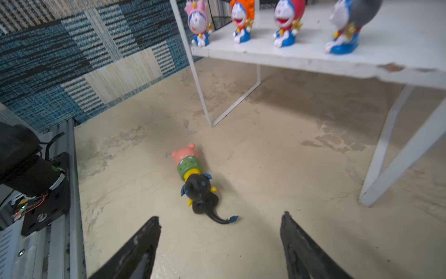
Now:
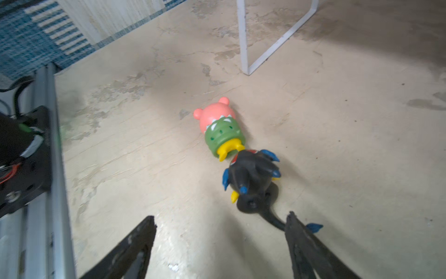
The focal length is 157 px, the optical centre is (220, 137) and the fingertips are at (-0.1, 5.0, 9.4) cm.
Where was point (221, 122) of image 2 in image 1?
[186, 158]
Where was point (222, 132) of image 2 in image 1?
[186, 165]
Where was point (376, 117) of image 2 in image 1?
[282, 152]
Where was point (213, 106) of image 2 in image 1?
[183, 149]
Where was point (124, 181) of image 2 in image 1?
[123, 201]
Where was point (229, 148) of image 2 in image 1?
[190, 174]
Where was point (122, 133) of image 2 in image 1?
[124, 169]
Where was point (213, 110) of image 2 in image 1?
[183, 152]
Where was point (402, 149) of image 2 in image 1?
[292, 171]
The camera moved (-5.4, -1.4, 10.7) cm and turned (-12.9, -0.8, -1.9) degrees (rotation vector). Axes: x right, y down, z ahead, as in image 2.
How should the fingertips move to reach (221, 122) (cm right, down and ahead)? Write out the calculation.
Match in image 1: (186, 158)
Lens distortion: small
Corrected for the turn = (186, 158) rotated by (12.9, 0.8, 1.9) degrees = (188, 121)
Shift in x = 188 - 221 = -33 px
Pixels from centre = 188 - 220 = -32 px
Depth = (focal length · move right - pixels from centre · move ahead) / shift = (157 · (-5.4) - (-32) · 10.7) / (-33) = (-847.8 - (-342.4)) / (-33) = -505.4 / (-33) = 15.3 cm
Right of the camera = (x - centre x) · depth / focal length = (221 - 220) · 15.3 / 157 = 0.1 cm
Down from the camera = (y - centre y) · depth / focal length = (122 - 137) · 15.3 / 157 = -1.5 cm
Offset = (right, down, depth) - fingertips = (0.1, -1.5, 15.3) - (-0.1, 5.0, 9.4) = (0.2, -6.5, 5.9) cm
Is that point where the fingertips would close? no
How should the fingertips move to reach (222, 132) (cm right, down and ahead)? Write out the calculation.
Match in image 1: (186, 165)
Lens distortion: small
Corrected for the turn = (186, 165) rotated by (12.9, 0.8, 1.9) degrees = (188, 128)
Shift in x = 188 - 222 = -34 px
Pixels from centre = 188 - 220 = -32 px
Depth = (focal length · move right - pixels from centre · move ahead) / shift = (157 · (-5.4) - (-32) · 10.7) / (-34) = (-847.8 - (-342.4)) / (-34) = -505.4 / (-34) = 14.9 cm
Right of the camera = (x - centre x) · depth / focal length = (222 - 220) · 14.9 / 157 = 0.2 cm
Down from the camera = (y - centre y) · depth / focal length = (132 - 137) · 14.9 / 157 = -0.5 cm
Offset = (right, down, depth) - fingertips = (0.2, -0.5, 14.9) - (-0.1, 5.0, 9.4) = (0.3, -5.5, 5.5) cm
Is that point where the fingertips would close? no
